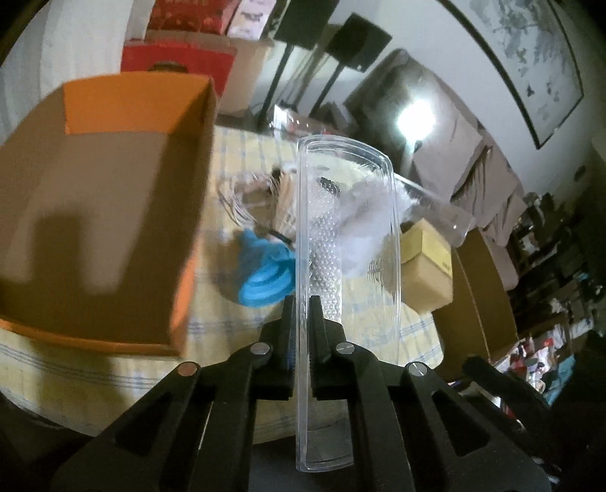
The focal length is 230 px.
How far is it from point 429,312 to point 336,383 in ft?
1.063

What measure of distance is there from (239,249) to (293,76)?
100.7 cm

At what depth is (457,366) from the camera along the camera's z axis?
27.8 cm

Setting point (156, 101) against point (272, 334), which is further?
point (156, 101)

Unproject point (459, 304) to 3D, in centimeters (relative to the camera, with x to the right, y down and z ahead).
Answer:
(25.7, 9.8, 30.9)

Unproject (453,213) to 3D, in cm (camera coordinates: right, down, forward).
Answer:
(24.9, -5.0, 32.4)

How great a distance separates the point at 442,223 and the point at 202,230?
35.5 cm

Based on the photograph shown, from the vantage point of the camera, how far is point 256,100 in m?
0.904

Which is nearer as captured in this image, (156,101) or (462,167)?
(156,101)

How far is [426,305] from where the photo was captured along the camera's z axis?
0.289 meters

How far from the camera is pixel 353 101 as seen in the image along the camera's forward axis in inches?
38.68

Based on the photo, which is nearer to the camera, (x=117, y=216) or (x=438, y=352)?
(x=117, y=216)

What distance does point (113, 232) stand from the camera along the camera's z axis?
178 mm

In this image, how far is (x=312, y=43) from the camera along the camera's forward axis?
543 mm

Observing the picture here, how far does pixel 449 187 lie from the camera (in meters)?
1.020

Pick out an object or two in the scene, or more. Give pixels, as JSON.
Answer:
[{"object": "open orange cardboard box", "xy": [94, 208]}, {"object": "long clear plastic tray", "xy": [352, 211]}]

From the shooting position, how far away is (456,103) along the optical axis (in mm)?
808

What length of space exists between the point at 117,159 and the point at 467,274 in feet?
2.477
